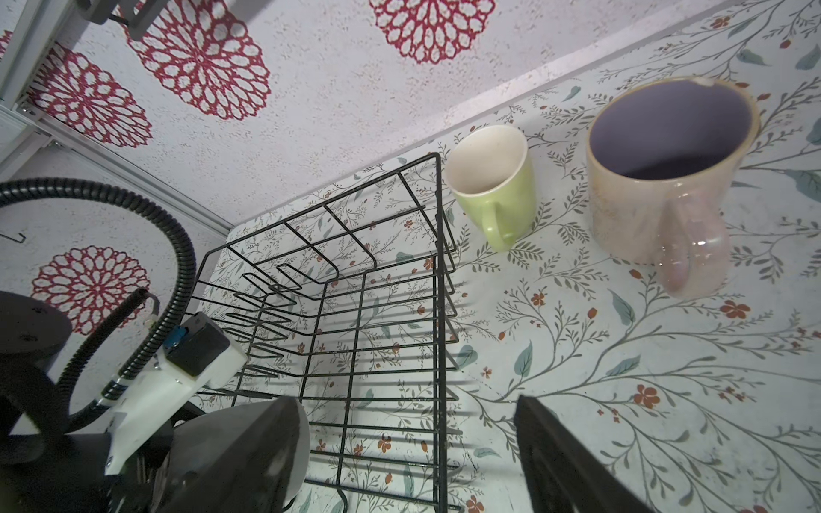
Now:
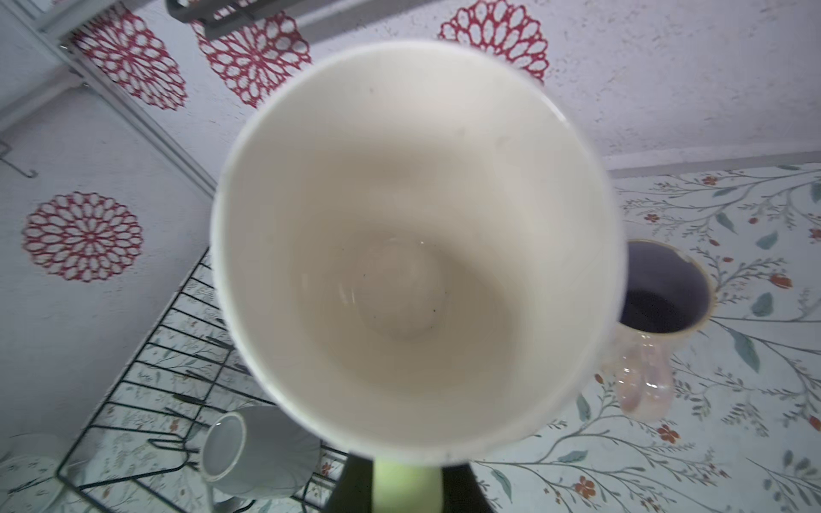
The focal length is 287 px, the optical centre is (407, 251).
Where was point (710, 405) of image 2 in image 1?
[781, 262]
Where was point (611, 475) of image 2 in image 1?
[675, 374]
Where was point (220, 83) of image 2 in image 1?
[176, 99]
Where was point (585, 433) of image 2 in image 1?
[632, 337]
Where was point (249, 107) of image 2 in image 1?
[211, 117]
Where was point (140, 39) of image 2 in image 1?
[88, 77]
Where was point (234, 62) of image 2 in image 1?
[181, 71]
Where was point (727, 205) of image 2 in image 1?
[749, 39]
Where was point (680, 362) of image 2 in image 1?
[730, 226]
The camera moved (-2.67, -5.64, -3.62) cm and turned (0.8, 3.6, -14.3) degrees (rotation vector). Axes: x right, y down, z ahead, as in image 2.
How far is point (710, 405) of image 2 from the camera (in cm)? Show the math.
Same point in image 1: (781, 262)
Lens distortion: small, but non-square pixels can throw off triangulation
Estimated depth ≈ 27.2 cm
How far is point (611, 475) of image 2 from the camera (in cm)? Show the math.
Same point in image 1: (675, 374)
Lens distortion: small, but non-square pixels can throw off triangulation
Estimated depth ≈ 26.8 cm
